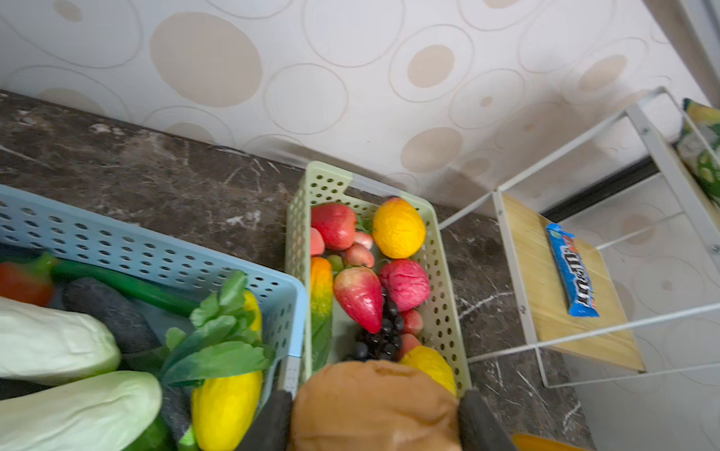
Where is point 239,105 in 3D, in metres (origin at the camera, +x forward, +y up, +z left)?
(0.400, 0.136, 0.146)

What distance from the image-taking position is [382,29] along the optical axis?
0.345 meters

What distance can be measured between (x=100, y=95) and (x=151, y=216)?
13.6 cm

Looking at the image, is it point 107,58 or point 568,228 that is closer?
point 107,58

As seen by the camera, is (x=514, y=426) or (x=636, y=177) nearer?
(x=514, y=426)

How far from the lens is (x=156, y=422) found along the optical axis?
0.263 meters

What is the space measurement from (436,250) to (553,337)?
0.172m

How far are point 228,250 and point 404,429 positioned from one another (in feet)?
1.102

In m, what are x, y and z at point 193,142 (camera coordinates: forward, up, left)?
(0.414, 0.097, 0.207)

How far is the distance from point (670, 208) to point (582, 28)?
1.502ft

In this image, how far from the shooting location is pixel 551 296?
1.345ft

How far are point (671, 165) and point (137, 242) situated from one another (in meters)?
0.472

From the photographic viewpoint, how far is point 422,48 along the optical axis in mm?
371

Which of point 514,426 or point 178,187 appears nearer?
point 178,187

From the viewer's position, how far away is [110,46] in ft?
1.048

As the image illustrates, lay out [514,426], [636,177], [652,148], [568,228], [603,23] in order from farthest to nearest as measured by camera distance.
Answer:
1. [568,228]
2. [636,177]
3. [514,426]
4. [603,23]
5. [652,148]

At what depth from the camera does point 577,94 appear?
463 mm

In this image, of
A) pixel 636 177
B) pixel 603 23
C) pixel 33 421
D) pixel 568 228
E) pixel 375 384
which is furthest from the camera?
pixel 568 228

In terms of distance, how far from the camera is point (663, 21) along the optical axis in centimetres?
37.2

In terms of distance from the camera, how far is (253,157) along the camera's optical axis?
17.57 inches

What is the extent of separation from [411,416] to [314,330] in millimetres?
268

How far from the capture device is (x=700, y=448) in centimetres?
53.7

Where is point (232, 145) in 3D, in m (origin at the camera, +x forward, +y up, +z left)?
(0.446, 0.100, 0.172)
